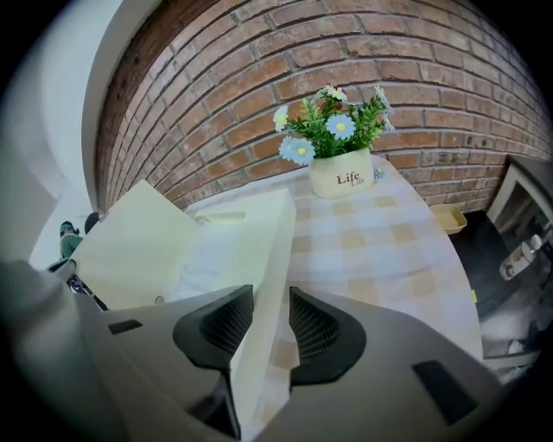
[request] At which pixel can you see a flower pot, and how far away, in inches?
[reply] <345, 179>, 7.9in
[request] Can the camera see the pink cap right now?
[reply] No.
